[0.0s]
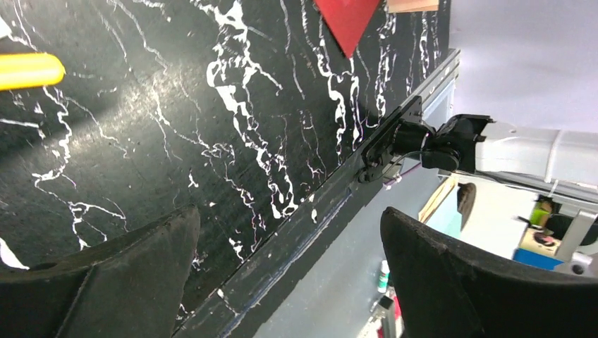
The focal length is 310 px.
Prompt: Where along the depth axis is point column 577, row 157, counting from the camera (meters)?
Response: 0.365

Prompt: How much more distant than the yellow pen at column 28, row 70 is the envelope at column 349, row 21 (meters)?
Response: 0.209

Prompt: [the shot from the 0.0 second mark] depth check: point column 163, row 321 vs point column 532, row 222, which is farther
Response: point column 532, row 222

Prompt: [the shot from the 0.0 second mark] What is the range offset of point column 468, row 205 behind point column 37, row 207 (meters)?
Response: 1.589

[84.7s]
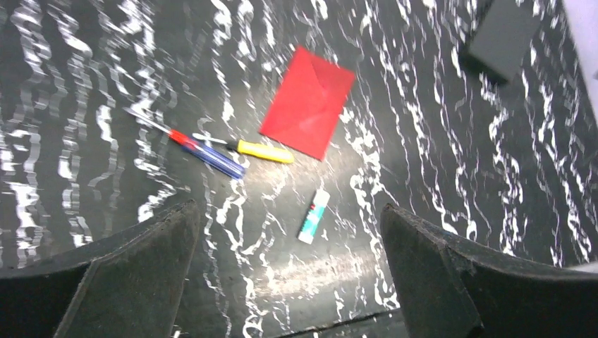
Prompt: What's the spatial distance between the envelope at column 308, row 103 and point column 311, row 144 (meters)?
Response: 0.068

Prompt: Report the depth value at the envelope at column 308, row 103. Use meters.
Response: 0.495

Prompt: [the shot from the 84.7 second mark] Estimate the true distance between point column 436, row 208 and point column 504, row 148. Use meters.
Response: 0.185

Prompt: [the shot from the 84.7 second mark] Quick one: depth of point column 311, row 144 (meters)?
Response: 0.488

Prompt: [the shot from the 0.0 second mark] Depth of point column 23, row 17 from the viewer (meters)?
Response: 0.170

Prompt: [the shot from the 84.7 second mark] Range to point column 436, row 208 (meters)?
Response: 0.515

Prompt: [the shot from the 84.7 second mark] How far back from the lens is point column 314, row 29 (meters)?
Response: 0.522

